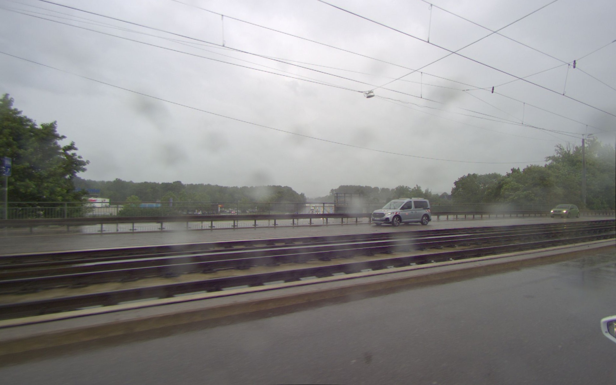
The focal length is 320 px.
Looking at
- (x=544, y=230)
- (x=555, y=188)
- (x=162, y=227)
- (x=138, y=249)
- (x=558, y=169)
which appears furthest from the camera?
(x=558, y=169)

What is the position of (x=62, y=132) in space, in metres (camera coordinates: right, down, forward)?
(-16.38, -3.92, 20.86)

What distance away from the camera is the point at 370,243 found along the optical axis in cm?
940

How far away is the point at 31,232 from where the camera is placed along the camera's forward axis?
12997 millimetres

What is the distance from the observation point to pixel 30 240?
411 inches

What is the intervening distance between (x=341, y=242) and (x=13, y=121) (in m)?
21.2

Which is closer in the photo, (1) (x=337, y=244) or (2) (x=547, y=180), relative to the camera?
(1) (x=337, y=244)

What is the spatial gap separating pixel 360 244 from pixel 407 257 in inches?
59.4

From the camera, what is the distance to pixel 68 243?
9.54 m

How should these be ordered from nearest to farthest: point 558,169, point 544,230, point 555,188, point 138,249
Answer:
1. point 138,249
2. point 544,230
3. point 555,188
4. point 558,169

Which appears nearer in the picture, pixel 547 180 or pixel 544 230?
pixel 544 230

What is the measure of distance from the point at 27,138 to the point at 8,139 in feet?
3.29

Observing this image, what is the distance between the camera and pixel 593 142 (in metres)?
77.7

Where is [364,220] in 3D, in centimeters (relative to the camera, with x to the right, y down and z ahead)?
(391, 176, 2292)

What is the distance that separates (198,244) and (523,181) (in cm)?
5914

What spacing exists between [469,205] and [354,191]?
20146mm

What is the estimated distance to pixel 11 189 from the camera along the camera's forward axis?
18.3 metres

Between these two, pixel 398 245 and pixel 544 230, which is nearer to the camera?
pixel 398 245

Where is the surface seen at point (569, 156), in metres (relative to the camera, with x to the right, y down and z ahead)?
(61.29, -8.77, 74.63)

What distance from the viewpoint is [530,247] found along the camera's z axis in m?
8.62

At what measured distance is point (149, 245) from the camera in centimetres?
857

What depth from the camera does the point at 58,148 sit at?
68.6 ft

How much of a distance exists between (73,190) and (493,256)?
25362 millimetres
